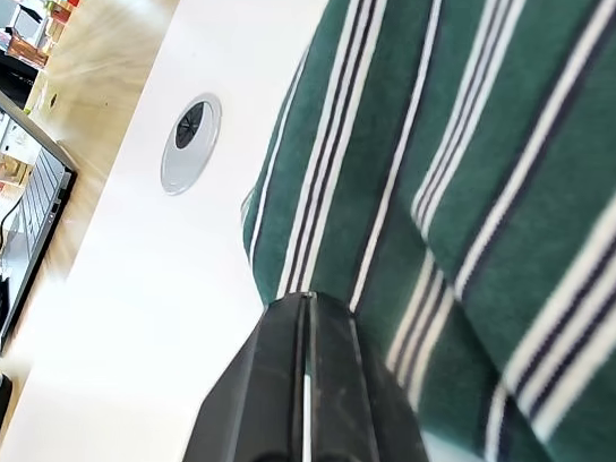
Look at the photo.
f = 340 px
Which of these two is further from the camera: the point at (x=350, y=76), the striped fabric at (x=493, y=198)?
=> The point at (x=350, y=76).
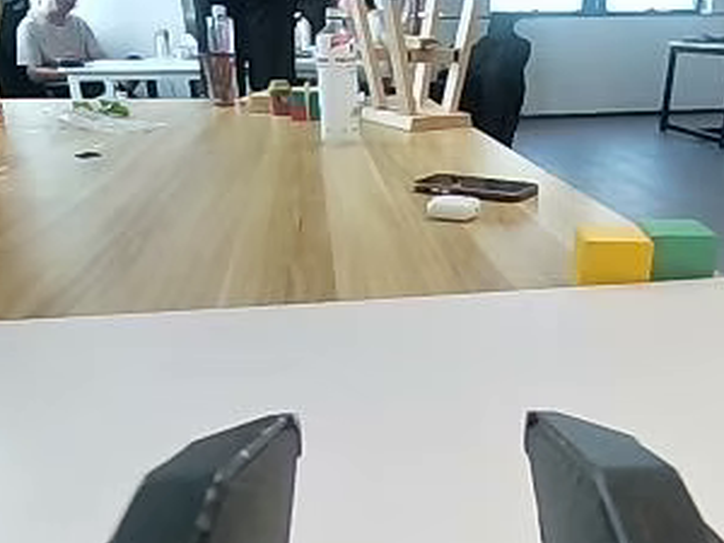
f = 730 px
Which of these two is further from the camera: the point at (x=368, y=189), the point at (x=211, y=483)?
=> The point at (x=368, y=189).
